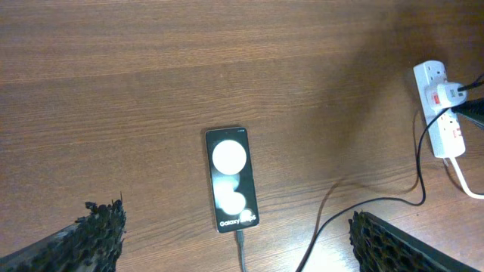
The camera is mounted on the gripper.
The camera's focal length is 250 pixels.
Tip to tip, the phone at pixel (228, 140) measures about 16.4 cm.
